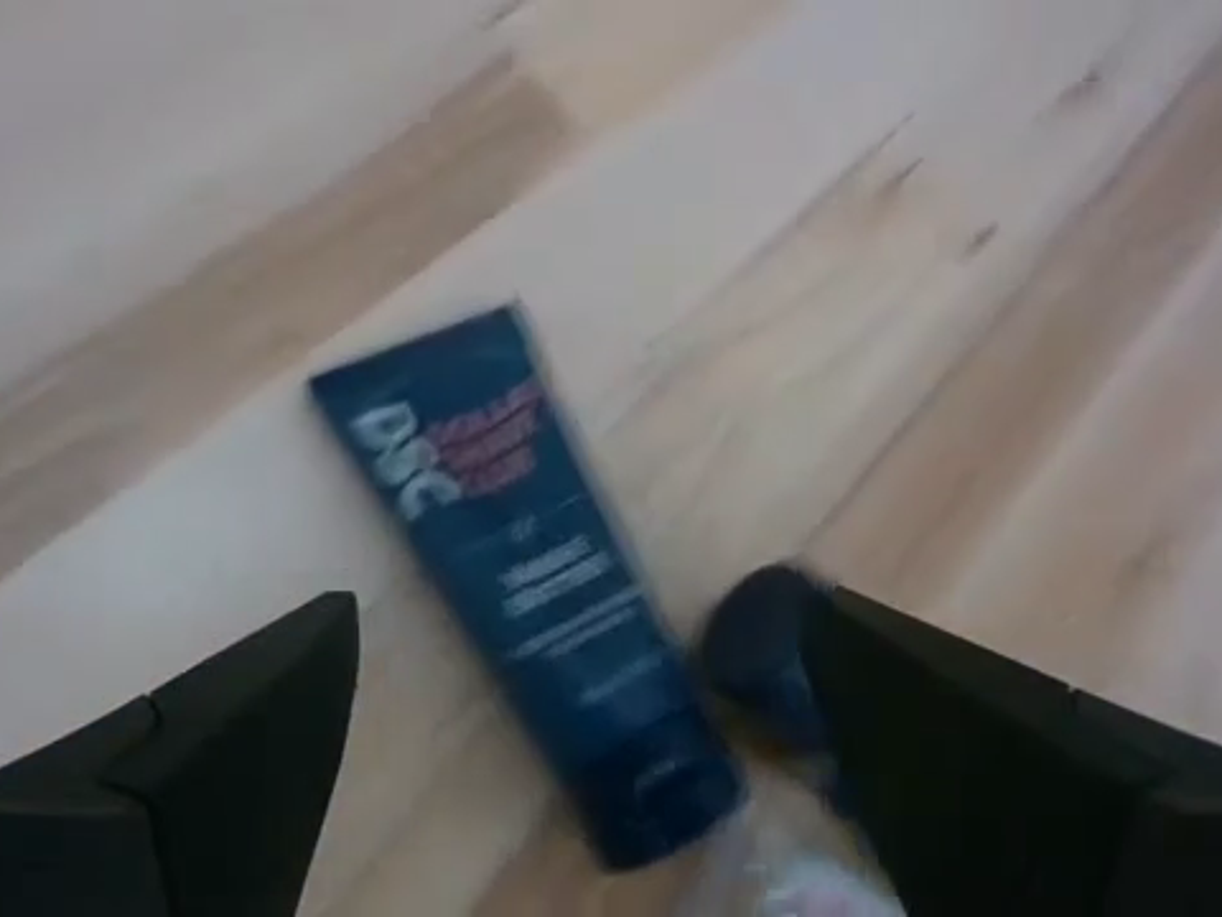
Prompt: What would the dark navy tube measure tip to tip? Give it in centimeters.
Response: 10.2

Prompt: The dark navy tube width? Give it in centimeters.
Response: 3.3

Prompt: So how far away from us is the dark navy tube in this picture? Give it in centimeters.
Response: 15.1

